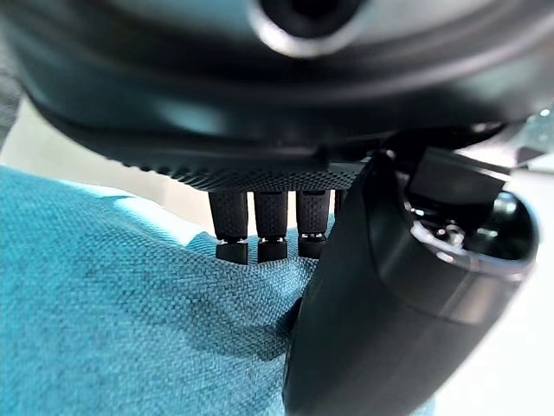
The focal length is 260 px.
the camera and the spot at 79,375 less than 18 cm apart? Yes.
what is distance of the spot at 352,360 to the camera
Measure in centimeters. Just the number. 7.8
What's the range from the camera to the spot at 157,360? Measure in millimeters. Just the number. 102
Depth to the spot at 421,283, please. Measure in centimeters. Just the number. 5.8
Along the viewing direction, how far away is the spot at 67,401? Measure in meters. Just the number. 0.092
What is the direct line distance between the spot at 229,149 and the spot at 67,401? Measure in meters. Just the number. 0.108
